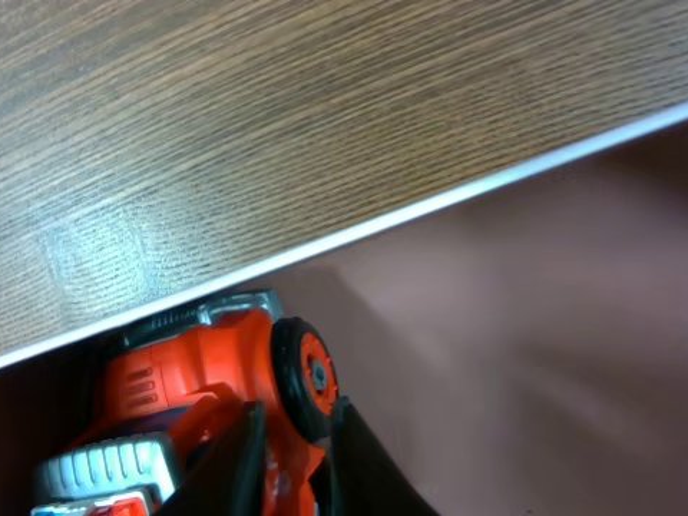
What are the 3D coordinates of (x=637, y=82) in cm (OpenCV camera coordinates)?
(8.4, -5.0, 14.1)

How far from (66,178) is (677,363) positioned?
0.207 meters

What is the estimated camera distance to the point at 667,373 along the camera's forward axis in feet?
0.468

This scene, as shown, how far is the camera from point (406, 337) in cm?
15.0

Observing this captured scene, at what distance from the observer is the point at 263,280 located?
15.5 centimetres

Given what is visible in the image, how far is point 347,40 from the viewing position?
14.8cm

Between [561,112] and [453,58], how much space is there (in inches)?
1.40

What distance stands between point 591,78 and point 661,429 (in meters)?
0.105

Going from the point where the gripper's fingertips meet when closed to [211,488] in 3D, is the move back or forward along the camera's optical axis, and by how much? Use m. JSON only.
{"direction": "back", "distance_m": 0.035}

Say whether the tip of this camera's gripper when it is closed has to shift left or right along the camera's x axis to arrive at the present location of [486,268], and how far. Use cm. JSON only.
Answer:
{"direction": "right", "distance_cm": 5.3}

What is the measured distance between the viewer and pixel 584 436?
14.6 cm

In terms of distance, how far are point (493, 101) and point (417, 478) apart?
120mm

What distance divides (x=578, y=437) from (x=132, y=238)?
0.520ft

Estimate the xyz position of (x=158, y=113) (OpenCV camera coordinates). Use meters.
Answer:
(-0.065, -0.050, 0.157)

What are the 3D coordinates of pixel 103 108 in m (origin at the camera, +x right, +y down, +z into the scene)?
(-0.086, -0.054, 0.159)

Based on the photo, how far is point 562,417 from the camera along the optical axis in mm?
146

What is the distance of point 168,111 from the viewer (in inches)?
6.14

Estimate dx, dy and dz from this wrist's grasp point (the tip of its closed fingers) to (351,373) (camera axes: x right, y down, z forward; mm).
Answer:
(12, 3, 57)

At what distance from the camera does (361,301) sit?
0.152 metres

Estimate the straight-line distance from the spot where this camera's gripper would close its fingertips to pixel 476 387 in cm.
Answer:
7.4

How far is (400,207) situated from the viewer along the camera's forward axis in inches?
5.88
